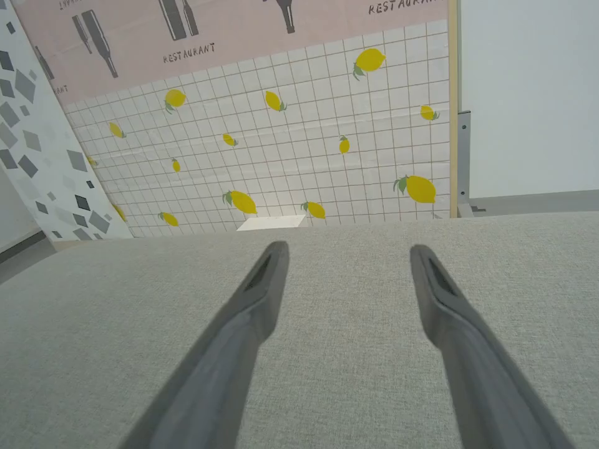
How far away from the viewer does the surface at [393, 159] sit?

83.0 centimetres

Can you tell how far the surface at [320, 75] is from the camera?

79.4 centimetres

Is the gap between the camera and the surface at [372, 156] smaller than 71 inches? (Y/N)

Y

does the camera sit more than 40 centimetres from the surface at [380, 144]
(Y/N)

Y

